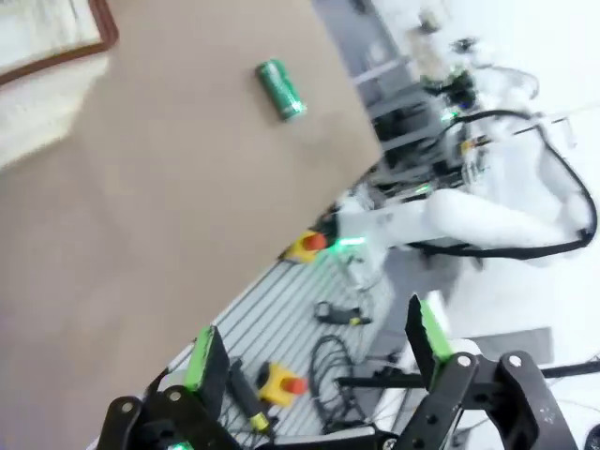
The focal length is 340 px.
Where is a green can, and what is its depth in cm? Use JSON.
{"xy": [272, 72], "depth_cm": 63.4}
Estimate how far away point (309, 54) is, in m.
0.81
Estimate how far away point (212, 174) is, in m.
0.54
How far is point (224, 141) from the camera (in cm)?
56.8
